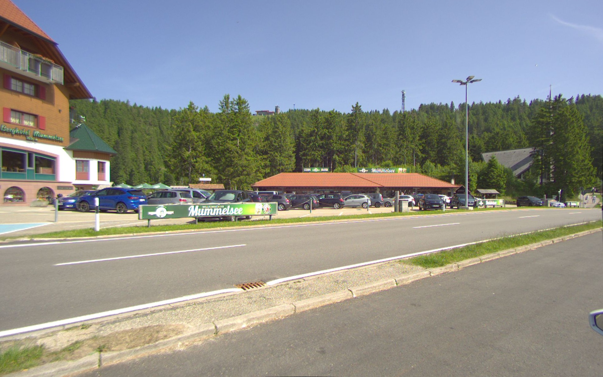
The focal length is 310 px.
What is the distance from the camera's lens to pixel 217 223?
12.3 meters

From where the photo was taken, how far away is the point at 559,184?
208ft

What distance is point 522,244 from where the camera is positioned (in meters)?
8.47

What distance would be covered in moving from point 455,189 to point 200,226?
205 feet

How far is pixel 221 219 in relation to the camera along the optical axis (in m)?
13.6

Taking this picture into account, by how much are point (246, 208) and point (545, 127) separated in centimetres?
8814

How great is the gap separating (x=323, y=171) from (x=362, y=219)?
164 feet

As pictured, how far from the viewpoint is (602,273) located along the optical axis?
585cm

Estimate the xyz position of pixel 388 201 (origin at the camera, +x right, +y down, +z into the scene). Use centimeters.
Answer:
(1008, 127, 3692)

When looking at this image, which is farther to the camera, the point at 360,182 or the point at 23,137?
the point at 360,182

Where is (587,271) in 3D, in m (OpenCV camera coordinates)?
(5.53, 1.51, 6.02)

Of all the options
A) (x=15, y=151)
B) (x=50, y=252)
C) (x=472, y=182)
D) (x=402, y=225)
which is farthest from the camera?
(x=472, y=182)

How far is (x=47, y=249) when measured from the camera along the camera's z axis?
7248 mm

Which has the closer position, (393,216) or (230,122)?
(393,216)

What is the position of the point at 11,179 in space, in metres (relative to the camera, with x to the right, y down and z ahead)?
(-26.84, -0.98, 28.40)

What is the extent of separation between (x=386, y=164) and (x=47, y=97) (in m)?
64.9

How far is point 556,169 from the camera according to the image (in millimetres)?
70280

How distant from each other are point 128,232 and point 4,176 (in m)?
27.5

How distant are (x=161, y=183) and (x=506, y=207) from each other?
4047 centimetres

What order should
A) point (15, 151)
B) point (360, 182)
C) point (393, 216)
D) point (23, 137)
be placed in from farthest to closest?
1. point (360, 182)
2. point (15, 151)
3. point (23, 137)
4. point (393, 216)

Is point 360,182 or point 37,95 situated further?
point 360,182

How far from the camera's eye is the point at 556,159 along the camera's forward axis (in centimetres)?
6551

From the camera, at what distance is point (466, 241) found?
29.6 ft
